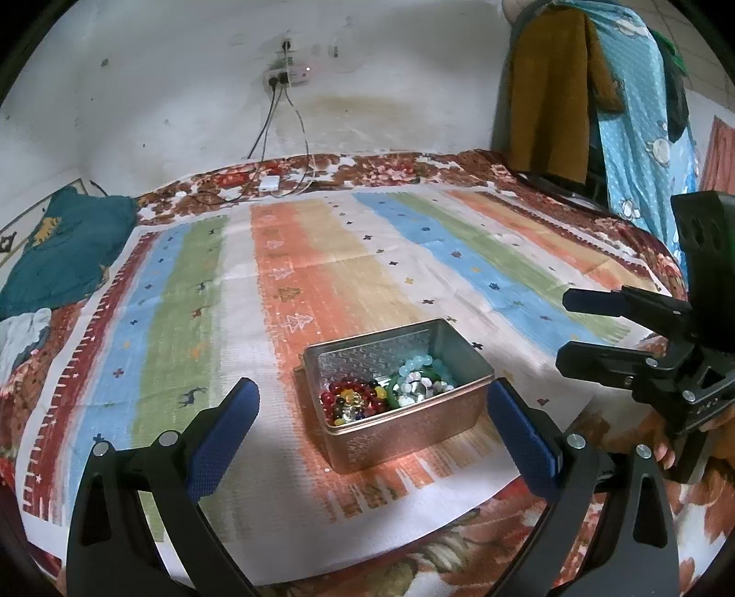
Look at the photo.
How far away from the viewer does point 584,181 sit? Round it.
0.86 m
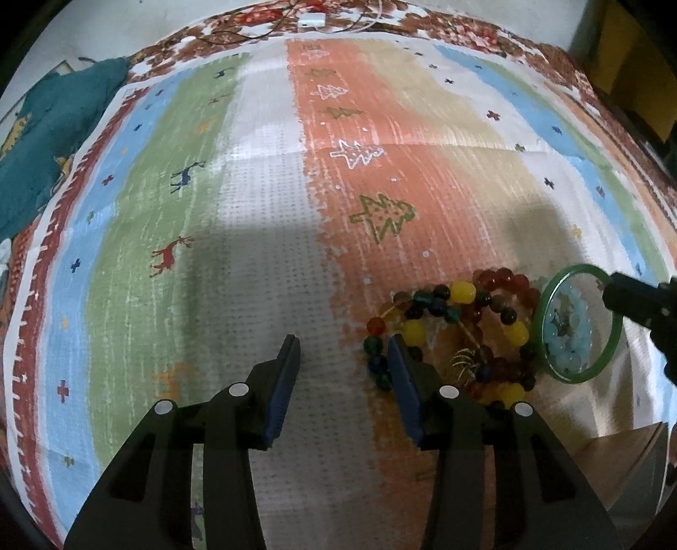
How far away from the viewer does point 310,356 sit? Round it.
0.12 m
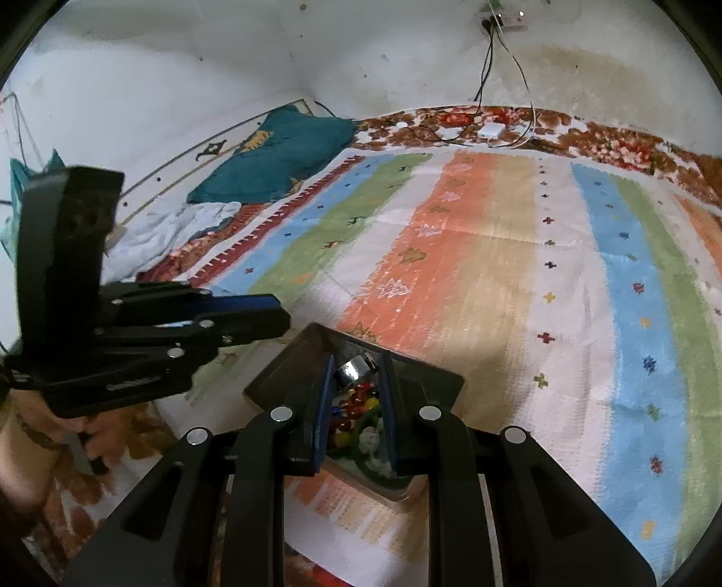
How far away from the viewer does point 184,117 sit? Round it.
0.70 m
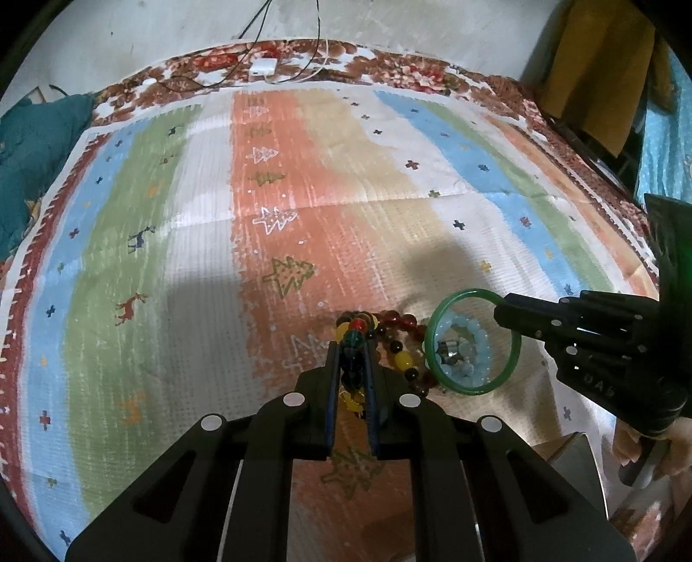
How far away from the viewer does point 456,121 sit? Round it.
0.49 m
